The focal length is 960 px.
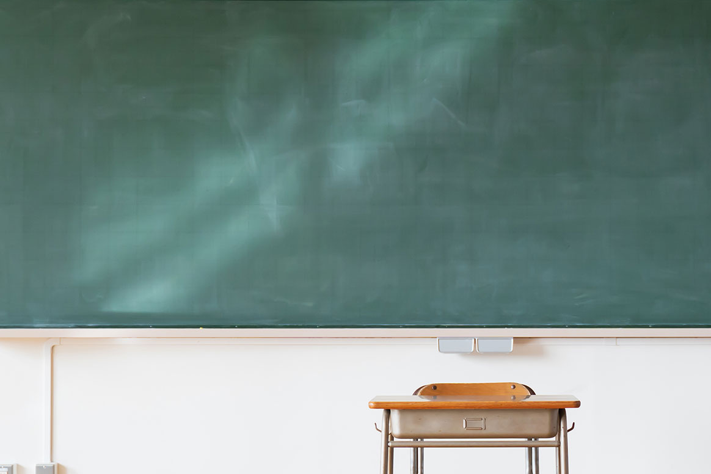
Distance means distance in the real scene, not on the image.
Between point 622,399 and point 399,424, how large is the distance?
1279 millimetres

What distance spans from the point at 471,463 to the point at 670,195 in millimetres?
1399

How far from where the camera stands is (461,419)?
9.98 feet

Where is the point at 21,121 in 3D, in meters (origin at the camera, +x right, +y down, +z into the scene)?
(-1.37, -0.47, 4.22)

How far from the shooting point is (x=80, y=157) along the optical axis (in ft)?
13.7

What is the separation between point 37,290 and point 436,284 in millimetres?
1653

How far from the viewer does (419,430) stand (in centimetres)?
307

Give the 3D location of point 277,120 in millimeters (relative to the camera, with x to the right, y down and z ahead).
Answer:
(-314, -484, 4088)

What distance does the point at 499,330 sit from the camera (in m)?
3.91

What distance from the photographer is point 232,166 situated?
410cm

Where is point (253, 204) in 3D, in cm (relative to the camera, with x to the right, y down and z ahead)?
(-41, -13, 408)

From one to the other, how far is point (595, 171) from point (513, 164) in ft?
1.12

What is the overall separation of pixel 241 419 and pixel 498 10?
202 cm

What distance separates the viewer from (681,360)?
12.7 feet

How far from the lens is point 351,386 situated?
4065mm

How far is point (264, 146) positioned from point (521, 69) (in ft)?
3.66

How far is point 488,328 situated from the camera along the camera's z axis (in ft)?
12.9

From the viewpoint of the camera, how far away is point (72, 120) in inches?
165
